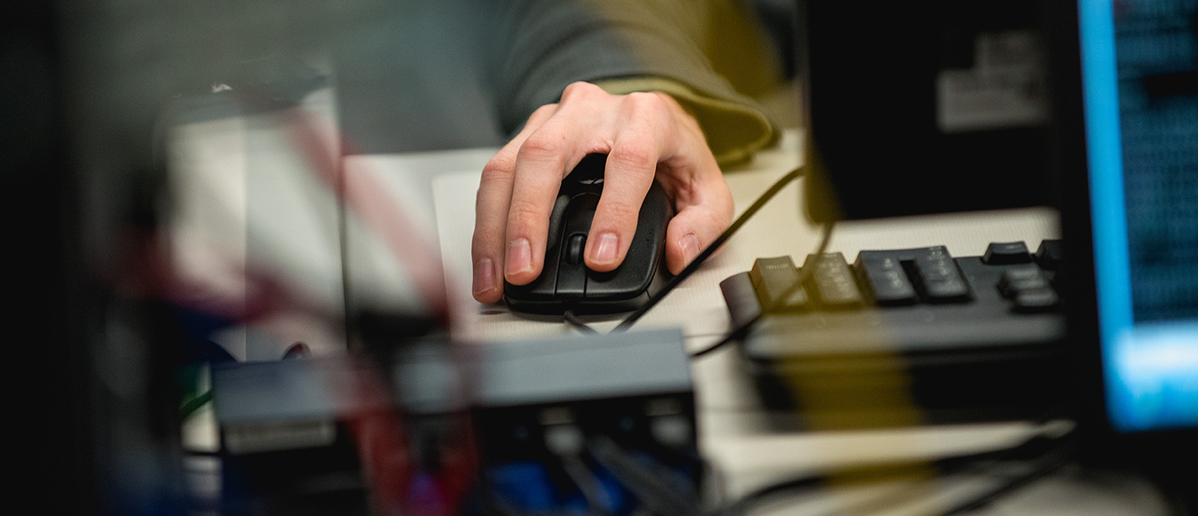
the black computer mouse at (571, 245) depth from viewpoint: 15 in
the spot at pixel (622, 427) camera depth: 11 in
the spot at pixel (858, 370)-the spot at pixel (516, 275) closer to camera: The spot at pixel (858, 370)
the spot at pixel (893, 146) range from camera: 13 in
